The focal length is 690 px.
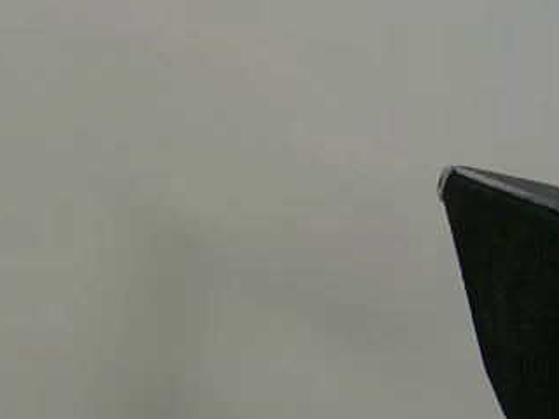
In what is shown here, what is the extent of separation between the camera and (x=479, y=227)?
0.096m

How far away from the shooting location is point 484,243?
0.094 meters

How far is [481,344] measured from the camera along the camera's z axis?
0.094 metres

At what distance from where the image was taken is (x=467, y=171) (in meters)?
0.101
